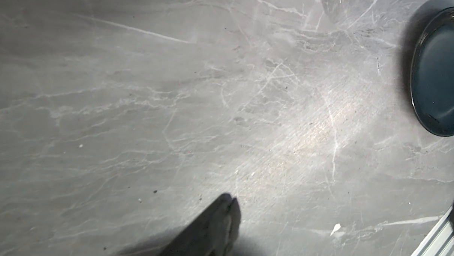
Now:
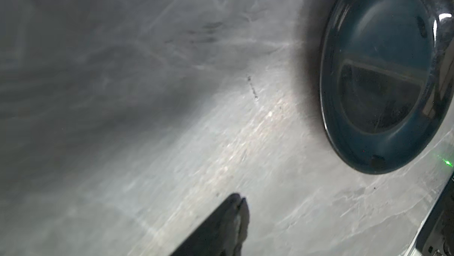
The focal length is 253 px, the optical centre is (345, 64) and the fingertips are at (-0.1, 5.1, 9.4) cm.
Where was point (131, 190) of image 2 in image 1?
[329, 93]
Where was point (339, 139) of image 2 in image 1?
[415, 101]
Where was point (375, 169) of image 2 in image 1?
[432, 129]
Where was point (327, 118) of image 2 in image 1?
[412, 88]
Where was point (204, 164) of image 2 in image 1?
[354, 93]
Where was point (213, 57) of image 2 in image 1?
[367, 44]
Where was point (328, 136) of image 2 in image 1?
[411, 96]
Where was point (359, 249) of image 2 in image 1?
[412, 191]
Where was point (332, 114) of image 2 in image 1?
[414, 87]
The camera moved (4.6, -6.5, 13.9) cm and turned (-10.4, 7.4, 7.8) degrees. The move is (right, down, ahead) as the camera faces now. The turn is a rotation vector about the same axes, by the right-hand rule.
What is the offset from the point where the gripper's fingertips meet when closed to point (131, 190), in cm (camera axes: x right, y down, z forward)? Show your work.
In image 1: (329, 93)
Lens distortion: small
Without the rotation = (329, 93) rotated by (10.4, -7.4, -7.8) degrees = (297, 51)
Disparity in x = 297 - 131 = 166 px
Pixels from centre = 297 - 345 = -48 px
Depth = (focal length × move right - pixels from centre × move ahead) / disparity = (253 × 4.6 - (-48) × 13.9) / 166 = (1163.8 - (-667.2)) / 166 = 1831 / 166 = 11.0 cm
Right of the camera ≈ -9.3 cm
Down from the camera ≈ 5.2 cm
From the fingertips = (right, down, depth) - fingertips = (-9.3, 5.2, 11.0) - (-0.1, 5.1, 9.4) = (-9.2, 0.1, 1.6) cm
Between the fingers? no
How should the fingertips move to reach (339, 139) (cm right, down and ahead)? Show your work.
In image 1: (415, 101)
Lens distortion: small
Without the rotation = (415, 101) rotated by (10.4, -7.4, -7.8) degrees = (382, 47)
Disparity in y = 47 - 139 = -92 px
Pixels from centre = 47 - 64 = -17 px
Depth = (focal length × move down - pixels from centre × move ahead) / disparity = (253 × (-6.5) - (-17) × 13.9) / (-92) = (-1644.5 - (-236.3)) / (-92) = -1408.2 / (-92) = 15.3 cm
Right of the camera ≈ -0.4 cm
Down from the camera ≈ 4.2 cm
From the fingertips = (right, down, depth) - fingertips = (-0.4, 4.2, 15.3) - (-0.1, 5.1, 9.4) = (-0.3, -0.9, 5.9) cm
Between the fingers? no
